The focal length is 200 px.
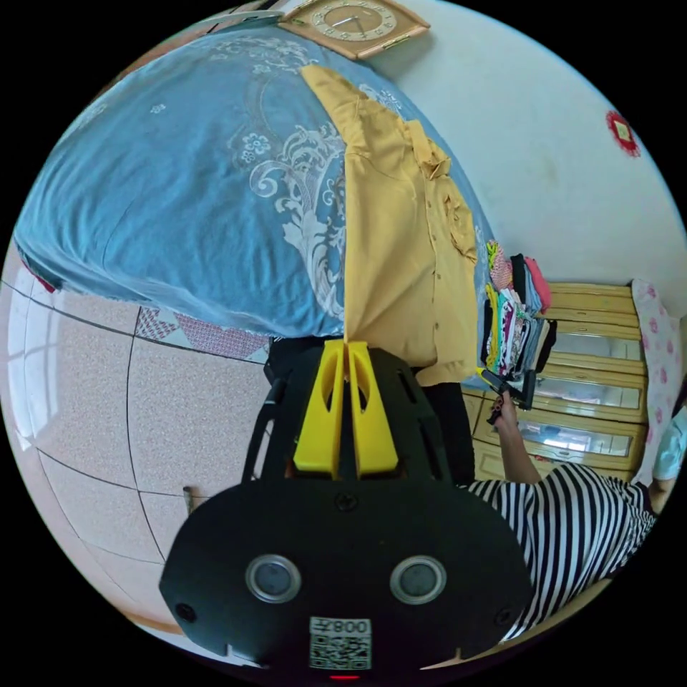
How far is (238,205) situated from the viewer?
13.9 centimetres

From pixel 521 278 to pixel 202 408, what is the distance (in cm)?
159.1

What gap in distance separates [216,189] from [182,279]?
8.7cm

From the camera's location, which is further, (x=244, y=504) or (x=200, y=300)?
(x=200, y=300)

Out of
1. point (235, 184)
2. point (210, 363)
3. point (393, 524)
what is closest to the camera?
point (393, 524)

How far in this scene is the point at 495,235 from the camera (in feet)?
2.857

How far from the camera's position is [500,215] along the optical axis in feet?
2.352

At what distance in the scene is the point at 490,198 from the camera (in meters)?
0.651

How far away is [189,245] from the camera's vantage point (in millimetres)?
121

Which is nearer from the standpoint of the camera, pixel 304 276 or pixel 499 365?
pixel 304 276

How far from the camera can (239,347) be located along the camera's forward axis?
57.1 centimetres

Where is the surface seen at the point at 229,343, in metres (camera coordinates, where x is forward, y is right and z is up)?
(0.547, -0.352, 0.019)

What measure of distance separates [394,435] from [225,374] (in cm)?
63.4

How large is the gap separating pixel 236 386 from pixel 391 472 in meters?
0.650

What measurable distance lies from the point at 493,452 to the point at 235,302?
1793 mm

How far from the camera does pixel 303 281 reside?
0.191 metres

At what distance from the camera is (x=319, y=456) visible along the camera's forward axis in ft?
0.205

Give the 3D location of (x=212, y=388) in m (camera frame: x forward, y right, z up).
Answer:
(0.539, -0.417, -0.117)

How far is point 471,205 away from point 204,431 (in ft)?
4.263

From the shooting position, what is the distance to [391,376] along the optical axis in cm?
9.5

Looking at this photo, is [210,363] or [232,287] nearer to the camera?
[232,287]

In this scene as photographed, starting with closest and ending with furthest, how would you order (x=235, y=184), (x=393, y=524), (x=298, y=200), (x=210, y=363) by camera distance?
(x=393, y=524)
(x=235, y=184)
(x=298, y=200)
(x=210, y=363)

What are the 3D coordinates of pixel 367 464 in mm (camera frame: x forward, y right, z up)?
(61, 7, -38)
